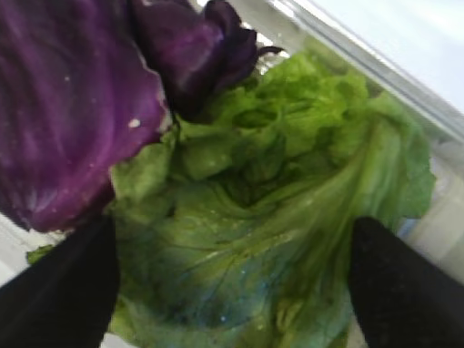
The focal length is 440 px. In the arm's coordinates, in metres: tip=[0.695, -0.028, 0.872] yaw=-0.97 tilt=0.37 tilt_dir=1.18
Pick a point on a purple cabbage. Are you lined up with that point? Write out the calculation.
Purple cabbage: pixel (65, 30)
Going straight down, the gripper lands at: (243, 234)
Gap right in the image ~ -0.049 m
Gap up in the image ~ 0.059 m
Image right, in the arm's axes = (cos(yaw), sin(yaw)) = (cos(-0.97), sin(-0.97)) = (0.565, -0.825)
Image up, in the arm's axes = (-sin(yaw), cos(yaw)) = (0.825, 0.565)
Move = gap right * image right + gap up * image up = -0.049 * (0.565, -0.825) + 0.059 * (0.825, 0.565) = (0.021, 0.074) m
Goal = tip + move = (0.695, -0.028) + (0.021, 0.074) = (0.716, 0.046) m
Distance to move = sqrt(0.021**2 + 0.074**2) = 0.077 m
Lined up (within 0.02 m)? 0.077 >= 0.02, so no
